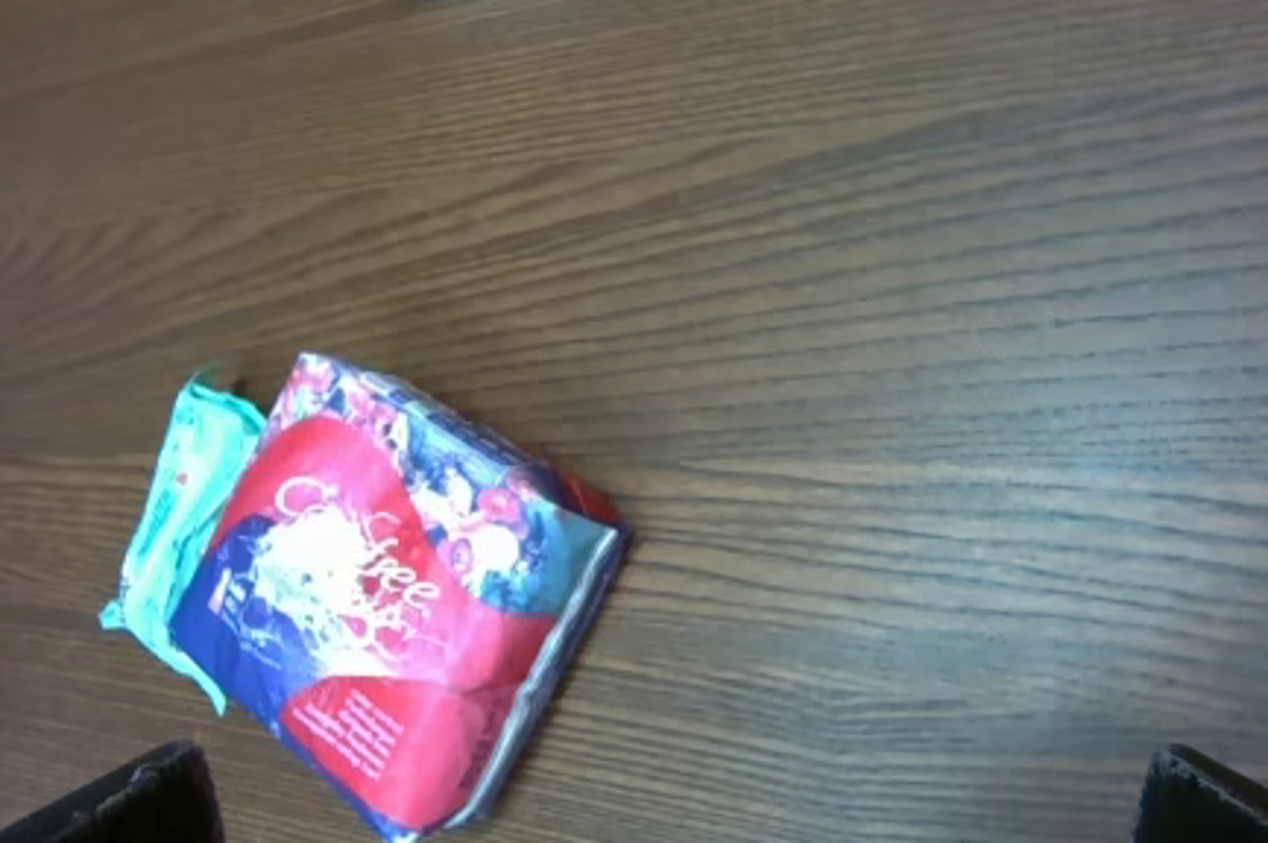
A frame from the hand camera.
- What distance is the packet at (390,601) from the camera at?
- 11.7 in.
- need width of the packet at (390,601)
- 5.1 in.
